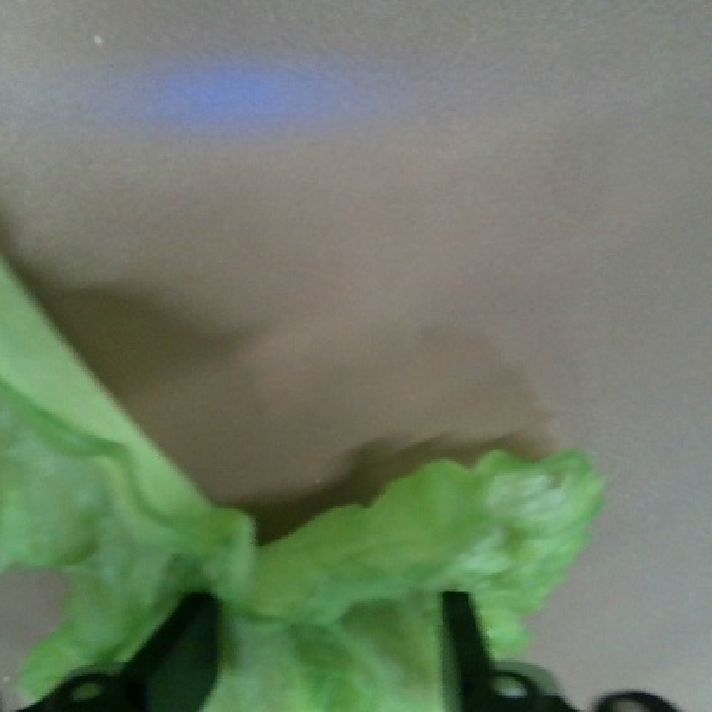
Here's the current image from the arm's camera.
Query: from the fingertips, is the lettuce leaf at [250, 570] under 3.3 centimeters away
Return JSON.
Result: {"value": false}
